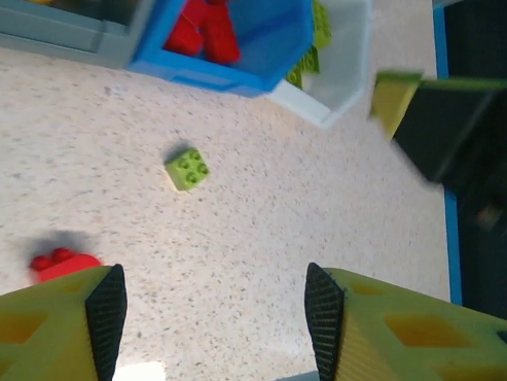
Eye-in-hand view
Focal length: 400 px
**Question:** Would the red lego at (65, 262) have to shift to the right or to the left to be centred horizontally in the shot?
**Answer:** right

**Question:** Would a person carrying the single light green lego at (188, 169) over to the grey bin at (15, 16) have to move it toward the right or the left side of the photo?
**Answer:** left

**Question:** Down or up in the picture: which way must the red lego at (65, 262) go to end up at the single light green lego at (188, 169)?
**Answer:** up

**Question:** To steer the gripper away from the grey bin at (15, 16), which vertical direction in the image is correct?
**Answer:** down

